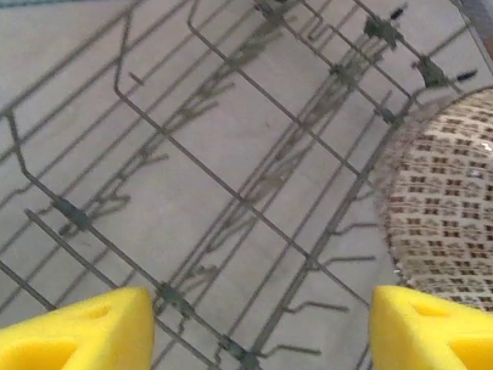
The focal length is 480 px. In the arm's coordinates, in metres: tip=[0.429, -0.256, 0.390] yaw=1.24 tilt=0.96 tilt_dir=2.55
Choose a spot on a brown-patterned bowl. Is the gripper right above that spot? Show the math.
Brown-patterned bowl: pixel (481, 225)
Going straight down, the gripper lands at: (107, 354)
Offset right in the image ≈ 0.176 m
Offset up in the image ≈ 0.061 m
Image right, in the arm's axes = (cos(yaw), sin(yaw)) = (cos(1.24), sin(1.24)) = (0.325, 0.946)
Image up, in the arm's axes = (-sin(yaw), cos(yaw)) = (-0.946, 0.325)
Move = offset right * image right + offset up * image up = 0.176 * (0.325, 0.946) + 0.061 * (-0.946, 0.325) = (-0.001, 0.186) m
Target = tip + move = (0.429, -0.256) + (-0.001, 0.186) = (0.428, -0.070) m
Length of the move = sqrt((-0.001)^2 + 0.186^2) = 0.186 m
Lined up (within 0.02 m)? 0.186 >= 0.02, so no
